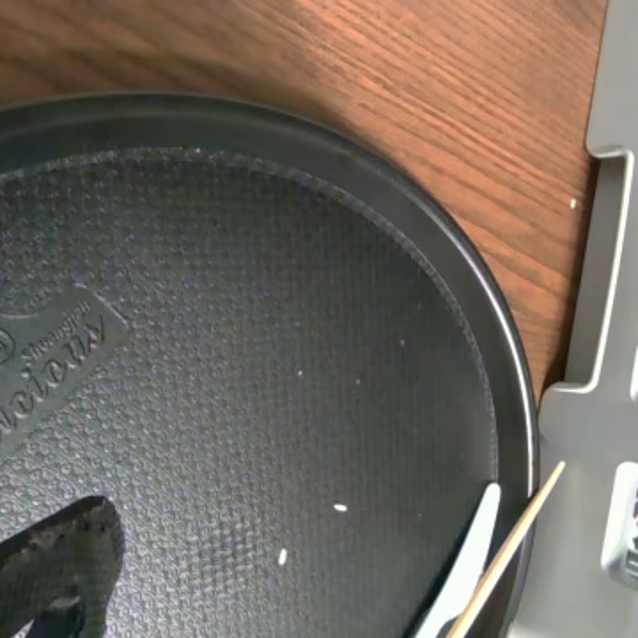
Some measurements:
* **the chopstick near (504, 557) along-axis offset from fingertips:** 6.0 in
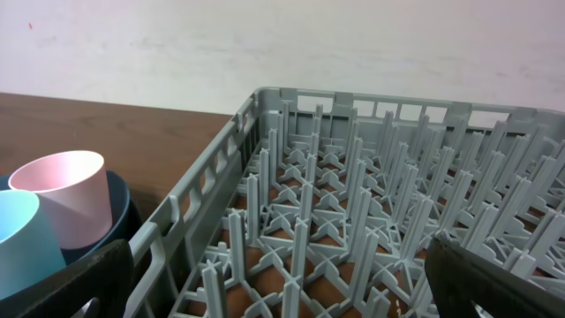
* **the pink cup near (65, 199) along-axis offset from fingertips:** 5.5 in
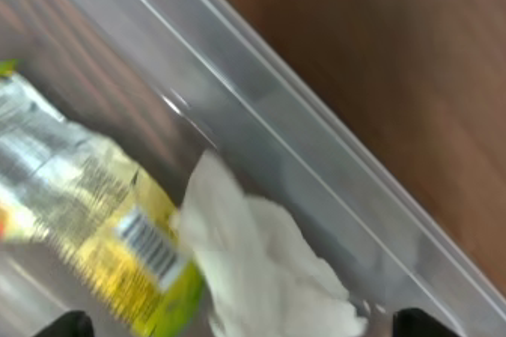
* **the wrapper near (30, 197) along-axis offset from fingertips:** 3.2 in
